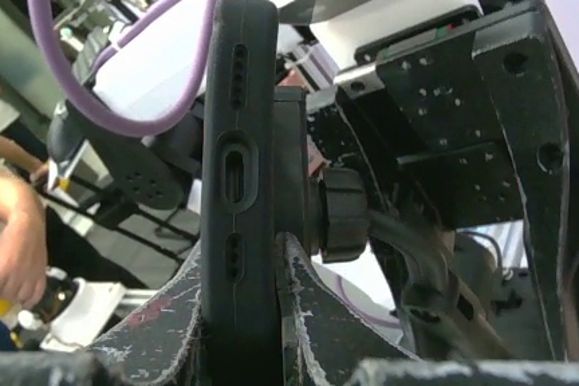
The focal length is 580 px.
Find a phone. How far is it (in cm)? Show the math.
Pixel: (239, 276)
Opposite edges: (203, 202), (274, 201)
Apparent size = √((274 - 203)² + (202 - 201)²) = 71 px
Physical size ≈ 1.3 cm
Depth = focal length · physical size / apparent size = 580 · 1.3 / 71 = 10.6 cm
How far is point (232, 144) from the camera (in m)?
0.110
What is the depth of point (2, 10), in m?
4.817
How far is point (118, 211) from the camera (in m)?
2.447
